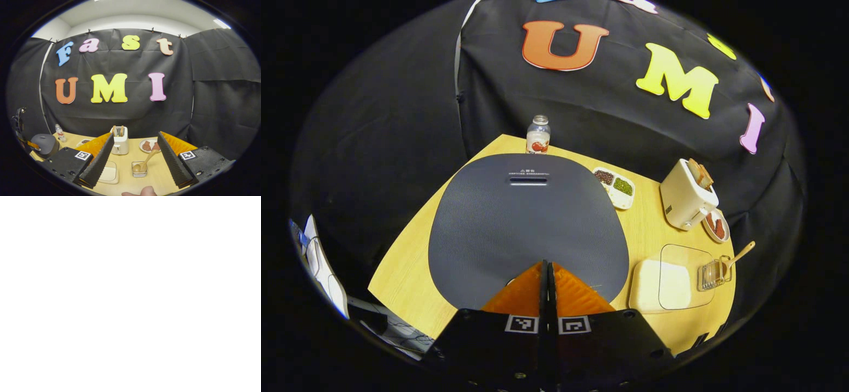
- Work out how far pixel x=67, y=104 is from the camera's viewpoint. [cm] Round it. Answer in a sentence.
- The camera is 76 cm from pixel x=67, y=104.
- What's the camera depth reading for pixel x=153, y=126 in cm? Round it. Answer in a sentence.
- Its depth is about 88 cm.
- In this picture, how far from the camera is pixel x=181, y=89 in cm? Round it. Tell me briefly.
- Somewhere near 87 cm.
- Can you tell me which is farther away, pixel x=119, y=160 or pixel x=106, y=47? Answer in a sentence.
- I'd go with pixel x=106, y=47.
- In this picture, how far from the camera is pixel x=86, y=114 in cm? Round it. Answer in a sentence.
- The camera is 81 cm from pixel x=86, y=114.
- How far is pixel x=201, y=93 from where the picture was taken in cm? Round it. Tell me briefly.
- Somewhere near 73 cm.
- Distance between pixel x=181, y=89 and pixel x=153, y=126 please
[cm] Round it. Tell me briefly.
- roughly 56 cm
